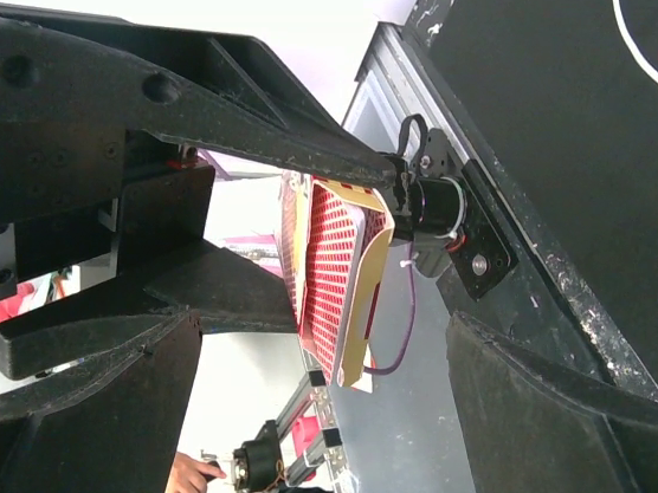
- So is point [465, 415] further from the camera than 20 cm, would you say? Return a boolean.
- false
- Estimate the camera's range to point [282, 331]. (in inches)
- Roughly 7.3 in from the viewpoint.
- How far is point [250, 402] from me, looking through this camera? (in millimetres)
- Around 1734 mm.
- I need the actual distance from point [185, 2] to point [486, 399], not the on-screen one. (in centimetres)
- My estimate is 60.2 cm.
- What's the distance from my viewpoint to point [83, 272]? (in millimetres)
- Roughly 194 mm.
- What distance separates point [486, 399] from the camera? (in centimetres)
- Somewhere near 10.8 cm.
